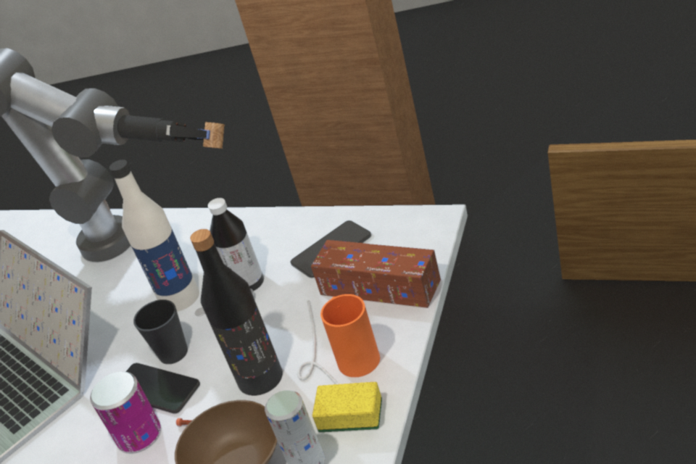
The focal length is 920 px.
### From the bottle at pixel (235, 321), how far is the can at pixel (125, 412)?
About 0.21 metres apart.

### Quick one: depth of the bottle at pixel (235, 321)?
It's 1.36 metres away.

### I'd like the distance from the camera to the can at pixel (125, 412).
Maybe 1.37 metres.

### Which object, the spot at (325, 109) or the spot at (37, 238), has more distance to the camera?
The spot at (325, 109).

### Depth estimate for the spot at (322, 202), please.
Depth: 2.98 metres.

